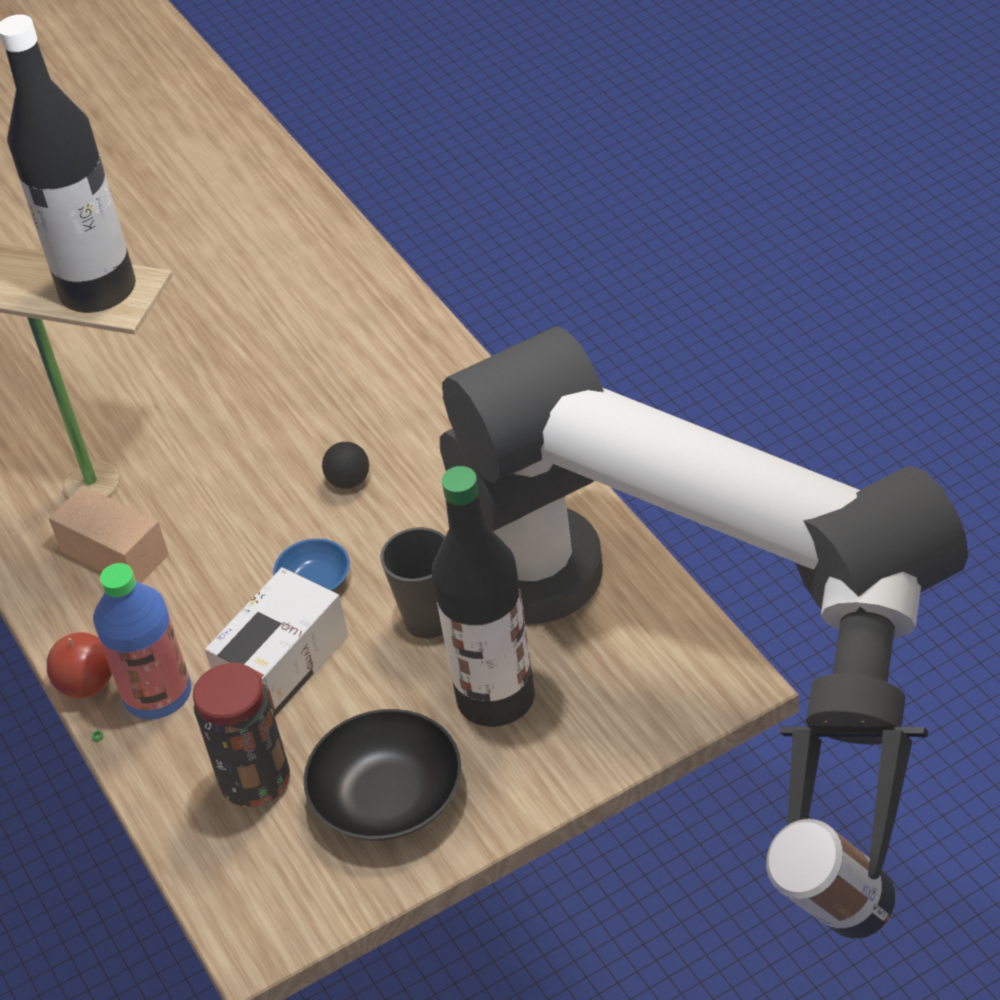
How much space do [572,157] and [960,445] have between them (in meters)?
0.93

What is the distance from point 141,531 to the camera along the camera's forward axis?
2221 millimetres

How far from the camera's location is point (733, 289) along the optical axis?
137.17 inches

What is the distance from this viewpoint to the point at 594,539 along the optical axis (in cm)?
217.4

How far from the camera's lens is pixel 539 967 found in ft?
8.79

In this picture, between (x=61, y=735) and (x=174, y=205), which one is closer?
(x=174, y=205)

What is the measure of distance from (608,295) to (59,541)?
1434 mm

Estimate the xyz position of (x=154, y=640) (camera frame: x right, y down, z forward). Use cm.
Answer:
(-32.3, 13.1, 204.8)

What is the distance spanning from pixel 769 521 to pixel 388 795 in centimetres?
44.0

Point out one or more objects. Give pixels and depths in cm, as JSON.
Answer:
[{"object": "box", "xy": [108, 534], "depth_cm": 222.3}, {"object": "ball", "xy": [345, 465], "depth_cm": 227.0}]

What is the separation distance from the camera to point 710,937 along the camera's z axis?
2.68 m

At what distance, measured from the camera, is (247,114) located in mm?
2775

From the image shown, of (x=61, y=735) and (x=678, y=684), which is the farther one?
(x=61, y=735)

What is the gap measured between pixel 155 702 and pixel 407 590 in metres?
0.27

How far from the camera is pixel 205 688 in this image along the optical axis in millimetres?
1959

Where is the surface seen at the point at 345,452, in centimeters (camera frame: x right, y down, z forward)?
(-16.0, -4.9, 227.3)

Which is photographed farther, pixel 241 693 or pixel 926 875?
pixel 926 875

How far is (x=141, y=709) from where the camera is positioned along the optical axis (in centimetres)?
211.1
